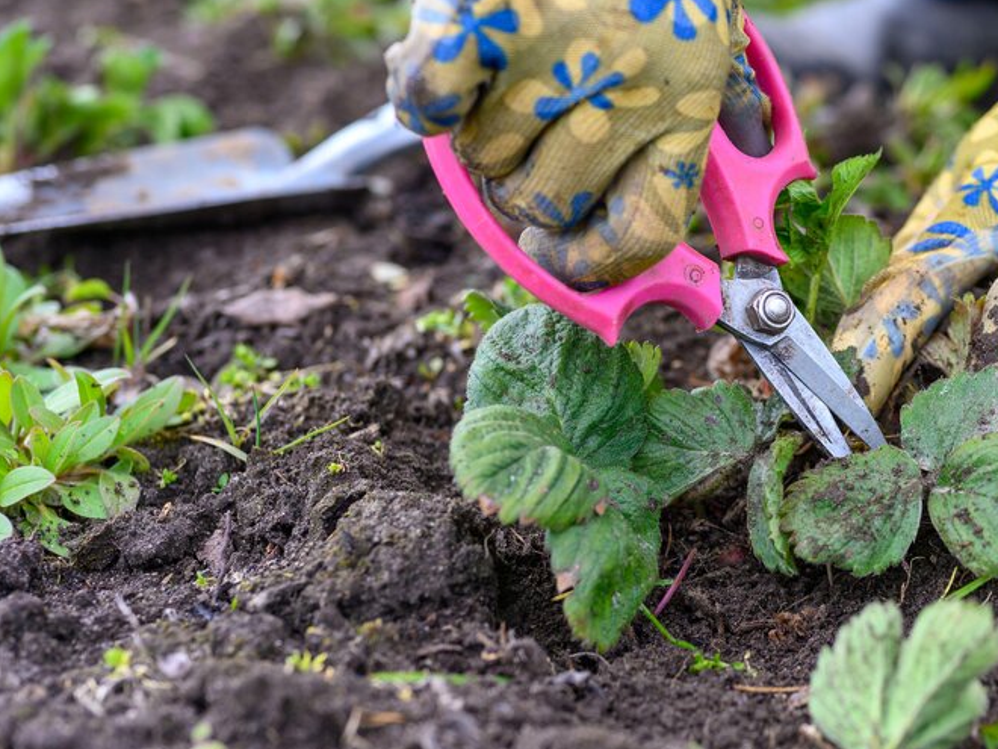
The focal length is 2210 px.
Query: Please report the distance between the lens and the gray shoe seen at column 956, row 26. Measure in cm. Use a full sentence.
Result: From the lens, the gray shoe seen at column 956, row 26 is about 110.3 cm away.
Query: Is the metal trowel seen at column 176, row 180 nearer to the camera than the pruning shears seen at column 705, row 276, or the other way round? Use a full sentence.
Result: Depth-wise, of the pruning shears seen at column 705, row 276 and the metal trowel seen at column 176, row 180, the nearer is the pruning shears.
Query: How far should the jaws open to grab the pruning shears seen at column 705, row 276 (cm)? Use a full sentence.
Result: The real-world width of the pruning shears seen at column 705, row 276 is close to 9.2 cm.
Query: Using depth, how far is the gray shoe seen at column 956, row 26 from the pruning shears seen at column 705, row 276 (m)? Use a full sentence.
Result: The vector from the gray shoe seen at column 956, row 26 to the pruning shears seen at column 705, row 276 has a length of 0.470 m.
